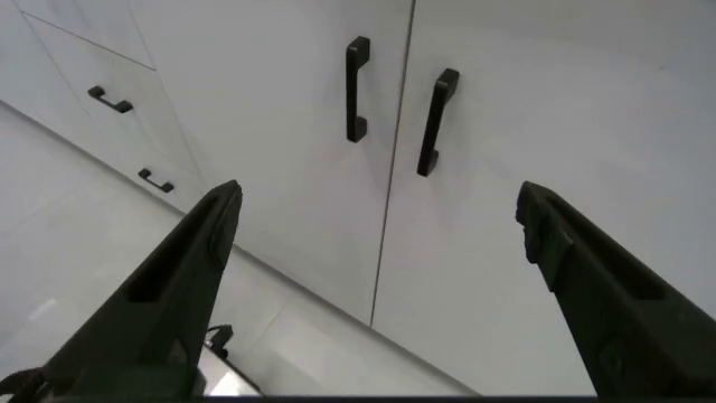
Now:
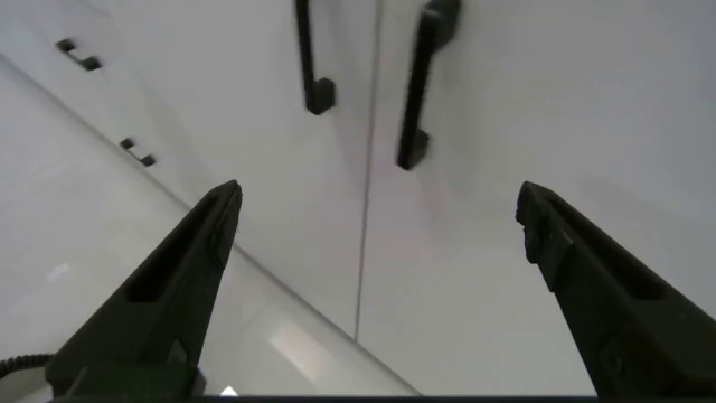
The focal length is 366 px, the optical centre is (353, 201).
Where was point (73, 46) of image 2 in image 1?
[103, 92]
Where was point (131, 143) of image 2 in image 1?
[149, 172]
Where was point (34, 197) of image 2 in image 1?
[47, 231]
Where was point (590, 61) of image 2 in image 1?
[530, 109]
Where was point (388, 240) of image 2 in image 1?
[405, 229]
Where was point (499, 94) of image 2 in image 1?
[482, 126]
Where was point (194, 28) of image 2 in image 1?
[250, 83]
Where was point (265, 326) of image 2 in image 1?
[284, 326]
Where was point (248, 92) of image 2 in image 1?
[293, 127]
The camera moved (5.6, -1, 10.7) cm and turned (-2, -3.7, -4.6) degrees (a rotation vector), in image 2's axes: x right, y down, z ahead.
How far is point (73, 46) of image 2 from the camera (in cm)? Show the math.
In image 1: (103, 92)
Lens distortion: small
Corrected for the turn = (103, 92) rotated by (2, 3.7, 4.6) degrees = (143, 64)
Parallax in x = 143 − 73 = 70 px
Pixels from centre = 143 − 353 = -210 px
Depth = (focal length × move right − pixels from centre × move ahead) / parallax = (366 × 5.6 − (-210) × 10.7) / 70 = (2049.6 − (-2247)) / 70 = 4296.6 / 70 = 61.4 cm
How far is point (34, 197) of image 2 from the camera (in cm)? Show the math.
In image 1: (47, 231)
Lens distortion: small
Corrected for the turn = (47, 231) rotated by (2, 3.7, 4.6) degrees = (85, 195)
Parallax in x = 85 − 34 = 51 px
Pixels from centre = 85 − 353 = -268 px
Depth = (focal length × move right − pixels from centre × move ahead) / parallax = (366 × 5.6 − (-268) × 10.7) / 51 = (2049.6 − (-2867.6)) / 51 = 4917.2 / 51 = 96.4 cm
